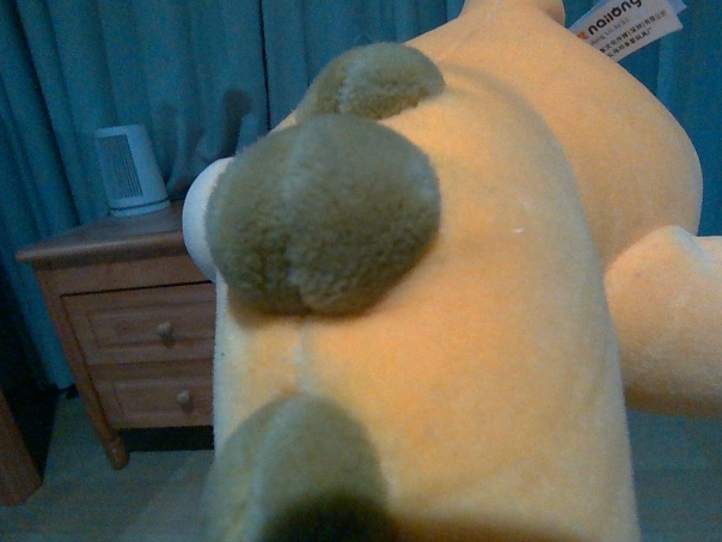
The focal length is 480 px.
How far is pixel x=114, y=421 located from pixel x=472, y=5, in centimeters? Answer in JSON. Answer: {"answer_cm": 108.3}
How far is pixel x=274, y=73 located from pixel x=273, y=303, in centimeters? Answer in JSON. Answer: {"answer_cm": 110.2}
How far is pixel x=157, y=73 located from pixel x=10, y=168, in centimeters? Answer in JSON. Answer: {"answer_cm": 45.7}
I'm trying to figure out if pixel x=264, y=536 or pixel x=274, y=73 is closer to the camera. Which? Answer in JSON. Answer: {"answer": "pixel x=264, y=536"}
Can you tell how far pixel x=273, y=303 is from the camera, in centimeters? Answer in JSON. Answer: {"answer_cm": 7.1}
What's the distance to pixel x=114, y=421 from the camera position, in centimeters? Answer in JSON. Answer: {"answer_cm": 99.5}
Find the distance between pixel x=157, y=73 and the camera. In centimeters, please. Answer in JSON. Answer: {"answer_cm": 106.9}
